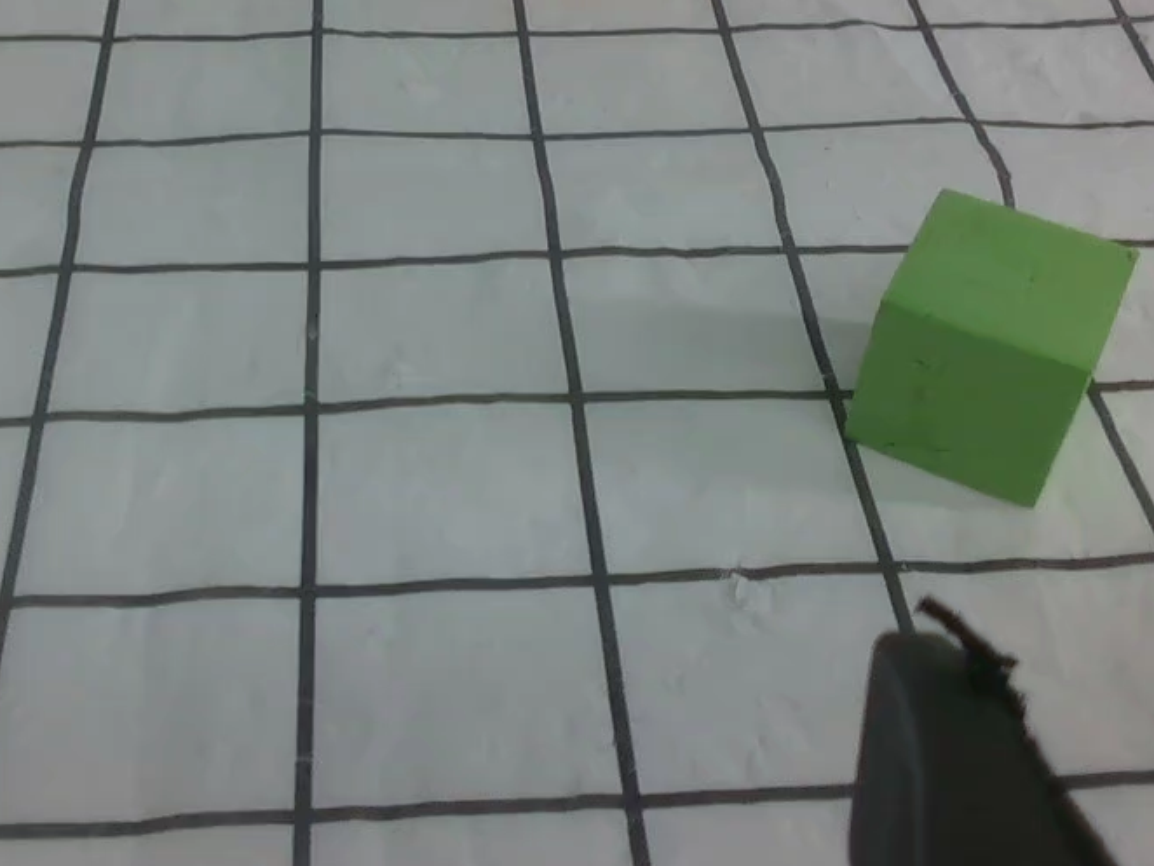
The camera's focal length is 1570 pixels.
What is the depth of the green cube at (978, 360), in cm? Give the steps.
Physical size ≈ 5.2 cm
Opposite edges: (937, 474), (1032, 214)
Apparent size = √((1032 - 937)² + (474 - 214)²) = 277 px
Depth = focal length · physical size / apparent size = 1570 · 5.2 / 277 = 29.5 cm
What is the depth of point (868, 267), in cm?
35.1
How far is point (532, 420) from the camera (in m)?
0.314
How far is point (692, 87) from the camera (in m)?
0.400
